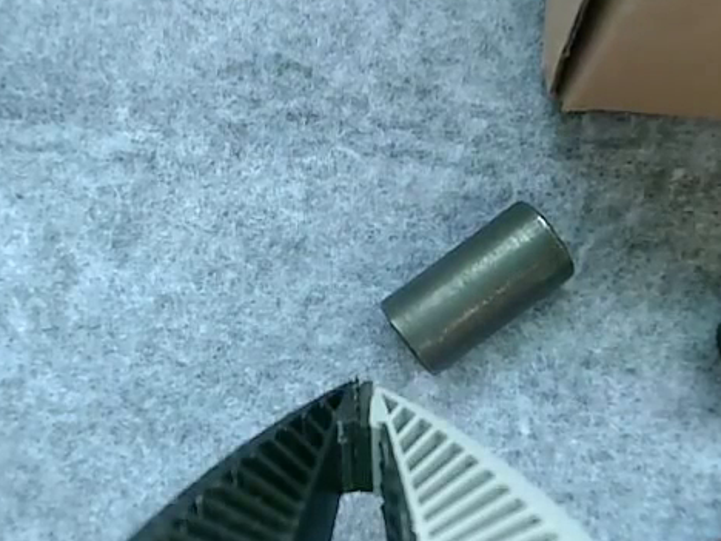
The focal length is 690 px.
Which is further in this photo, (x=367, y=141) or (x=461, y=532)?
(x=367, y=141)

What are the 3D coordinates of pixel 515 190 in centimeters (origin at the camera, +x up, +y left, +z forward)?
(1.6, -3.1, 13.8)

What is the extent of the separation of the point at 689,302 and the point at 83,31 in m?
0.14

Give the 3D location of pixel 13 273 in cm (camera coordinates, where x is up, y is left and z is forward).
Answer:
(-0.1, 7.2, 14.8)

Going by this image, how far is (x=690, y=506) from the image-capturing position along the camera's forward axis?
129mm

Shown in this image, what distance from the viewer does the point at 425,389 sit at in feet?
0.45

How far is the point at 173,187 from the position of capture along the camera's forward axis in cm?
14.6

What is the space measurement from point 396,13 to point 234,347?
2.98 inches

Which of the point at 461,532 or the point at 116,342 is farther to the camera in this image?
the point at 116,342

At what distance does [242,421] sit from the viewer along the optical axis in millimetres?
140

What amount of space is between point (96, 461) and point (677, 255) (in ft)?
0.40

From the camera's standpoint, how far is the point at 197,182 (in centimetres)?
14.6

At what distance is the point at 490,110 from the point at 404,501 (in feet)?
0.27

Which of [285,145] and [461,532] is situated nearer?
[461,532]

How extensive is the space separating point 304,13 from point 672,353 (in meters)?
0.10

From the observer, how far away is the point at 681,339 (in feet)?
0.43

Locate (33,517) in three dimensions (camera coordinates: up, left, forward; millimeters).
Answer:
(-50, 66, 143)

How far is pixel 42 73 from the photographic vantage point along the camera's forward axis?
152 millimetres

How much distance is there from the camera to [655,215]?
0.14m

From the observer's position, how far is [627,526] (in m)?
0.13

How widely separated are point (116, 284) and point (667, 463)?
11.5 cm
